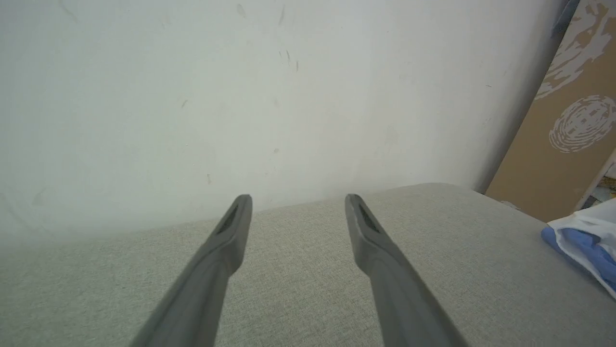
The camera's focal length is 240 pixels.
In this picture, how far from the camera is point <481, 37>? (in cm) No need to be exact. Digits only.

52

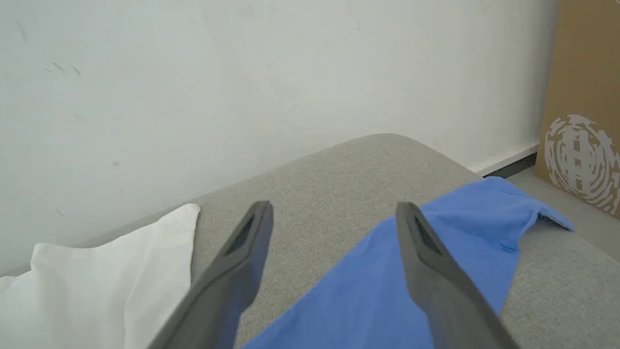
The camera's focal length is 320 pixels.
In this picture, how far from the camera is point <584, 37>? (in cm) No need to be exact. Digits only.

56

